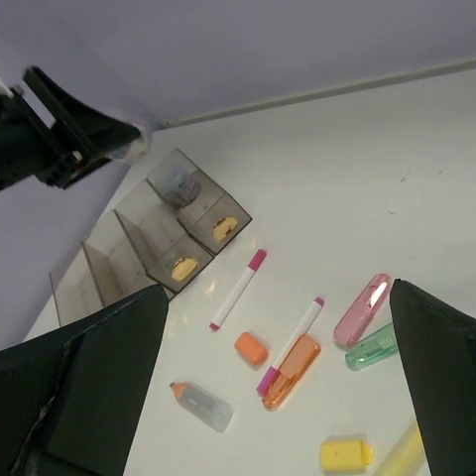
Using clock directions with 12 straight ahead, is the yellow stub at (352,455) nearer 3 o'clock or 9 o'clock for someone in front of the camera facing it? 9 o'clock
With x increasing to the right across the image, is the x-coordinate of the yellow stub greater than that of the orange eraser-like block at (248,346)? yes
